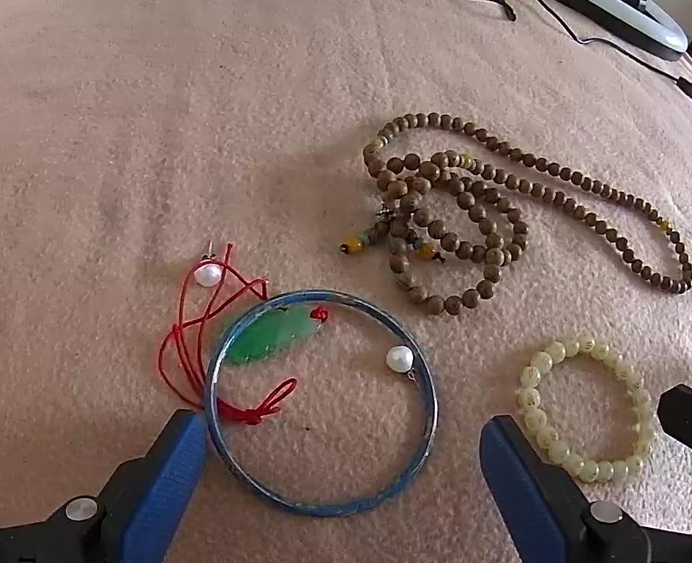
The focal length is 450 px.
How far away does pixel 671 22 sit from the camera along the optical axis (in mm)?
379

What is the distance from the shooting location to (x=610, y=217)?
0.194 m

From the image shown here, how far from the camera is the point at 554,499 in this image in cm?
7.2

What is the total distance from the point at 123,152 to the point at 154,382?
9.7 centimetres

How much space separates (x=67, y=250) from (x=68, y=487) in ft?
0.266

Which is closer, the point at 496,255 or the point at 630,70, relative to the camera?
the point at 496,255

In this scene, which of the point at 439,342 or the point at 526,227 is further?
the point at 526,227

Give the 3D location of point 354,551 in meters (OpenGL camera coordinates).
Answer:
(0.003, -0.076, -0.111)

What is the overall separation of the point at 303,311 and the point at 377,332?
25mm

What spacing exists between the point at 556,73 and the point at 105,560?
0.326 m

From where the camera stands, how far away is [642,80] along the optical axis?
29.5 cm

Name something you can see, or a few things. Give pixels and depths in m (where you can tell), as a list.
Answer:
- blue bangle (323, 404)
- pearl earring (400, 360): 0.137 m
- red cord (244, 414)

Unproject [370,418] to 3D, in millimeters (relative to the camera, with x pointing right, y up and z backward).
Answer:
(8, -41, -130)

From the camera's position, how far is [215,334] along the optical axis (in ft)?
0.439

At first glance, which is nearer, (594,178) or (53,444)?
(53,444)

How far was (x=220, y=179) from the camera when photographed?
0.162 m

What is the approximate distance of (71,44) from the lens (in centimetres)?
19.3

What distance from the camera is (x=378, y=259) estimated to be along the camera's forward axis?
6.20 inches
